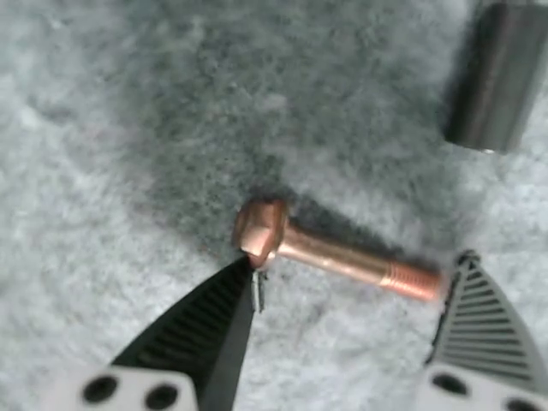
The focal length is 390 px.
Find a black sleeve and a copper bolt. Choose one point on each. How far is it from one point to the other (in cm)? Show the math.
Black sleeve: pixel (497, 82), depth ≈ 10.0 cm
Copper bolt: pixel (330, 258), depth ≈ 11.3 cm
Difference across the image ≈ 6.2 cm
Depth difference = 11.3 − 10.0 = 1.3 cm
Straight-line distance = √(difference across the image² + depth difference²) = √(6.2² + 1.3²) = 6.3 cm
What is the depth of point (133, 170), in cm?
10.5
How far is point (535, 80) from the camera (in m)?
0.10
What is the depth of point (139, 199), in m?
0.11
